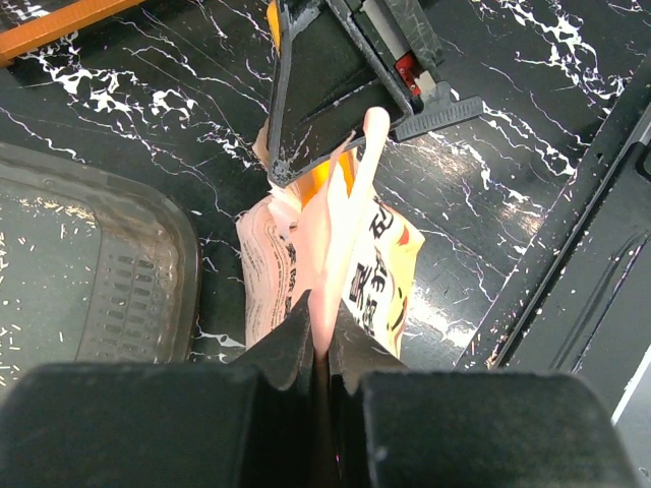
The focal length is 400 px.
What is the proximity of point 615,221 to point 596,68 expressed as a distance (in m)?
0.17

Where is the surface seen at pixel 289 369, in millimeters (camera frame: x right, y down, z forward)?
(-7, 23, 76)

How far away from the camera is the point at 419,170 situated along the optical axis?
404 millimetres

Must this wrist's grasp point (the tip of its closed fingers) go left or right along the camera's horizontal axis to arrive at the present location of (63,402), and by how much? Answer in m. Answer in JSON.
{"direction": "left", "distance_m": 0.020}

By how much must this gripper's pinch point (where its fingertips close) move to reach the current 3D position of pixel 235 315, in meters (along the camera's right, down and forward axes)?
(-0.084, 0.044, 0.223)

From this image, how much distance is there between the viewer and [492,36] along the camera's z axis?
1.402ft

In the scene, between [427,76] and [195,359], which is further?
[195,359]

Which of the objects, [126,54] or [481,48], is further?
[481,48]

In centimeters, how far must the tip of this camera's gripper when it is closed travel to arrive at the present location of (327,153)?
8.7

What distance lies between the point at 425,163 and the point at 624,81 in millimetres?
254

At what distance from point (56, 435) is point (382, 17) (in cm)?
17.3

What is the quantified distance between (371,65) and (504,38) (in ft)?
1.16

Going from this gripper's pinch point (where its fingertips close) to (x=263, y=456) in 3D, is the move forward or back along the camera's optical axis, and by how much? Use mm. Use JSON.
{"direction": "back", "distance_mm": 105}

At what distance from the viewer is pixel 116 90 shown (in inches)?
14.96

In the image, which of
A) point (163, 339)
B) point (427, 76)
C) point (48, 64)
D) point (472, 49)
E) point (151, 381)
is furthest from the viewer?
point (472, 49)

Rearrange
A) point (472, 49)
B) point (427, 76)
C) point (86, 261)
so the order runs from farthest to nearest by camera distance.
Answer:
point (472, 49)
point (86, 261)
point (427, 76)

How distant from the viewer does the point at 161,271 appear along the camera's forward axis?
11.30 inches

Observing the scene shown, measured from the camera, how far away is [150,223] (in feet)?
0.93

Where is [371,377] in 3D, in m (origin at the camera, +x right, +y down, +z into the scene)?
(0.004, 0.011, 0.034)

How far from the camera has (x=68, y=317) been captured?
1.130 feet

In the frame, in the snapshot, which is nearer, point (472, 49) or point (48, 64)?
point (48, 64)

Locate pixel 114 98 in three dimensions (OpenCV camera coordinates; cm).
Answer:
(-20.5, -14.5, 37.9)

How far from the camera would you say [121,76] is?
0.38m

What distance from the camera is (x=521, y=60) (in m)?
0.43

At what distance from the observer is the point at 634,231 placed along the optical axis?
0.42 metres

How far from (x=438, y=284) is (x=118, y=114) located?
353 millimetres

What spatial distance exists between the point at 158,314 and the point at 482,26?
43.4cm
